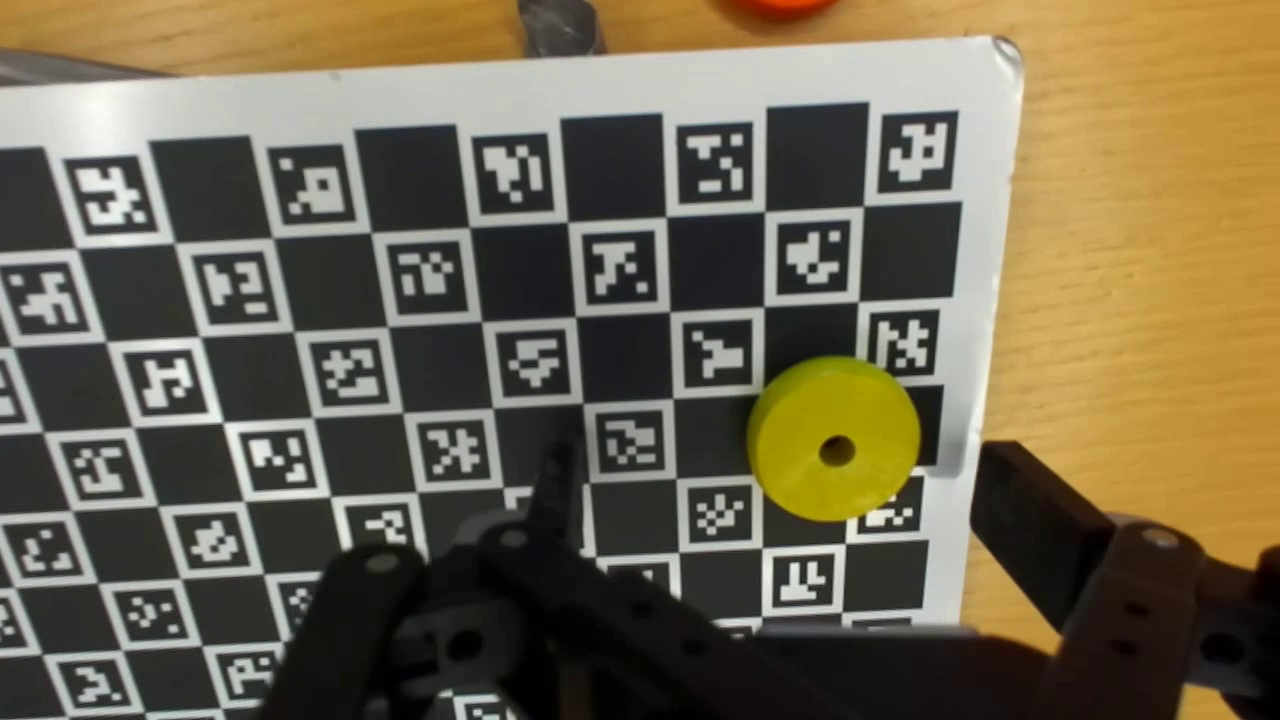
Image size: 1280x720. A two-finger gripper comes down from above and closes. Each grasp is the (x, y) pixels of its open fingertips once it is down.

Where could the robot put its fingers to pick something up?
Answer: [[711, 493], [948, 363]]

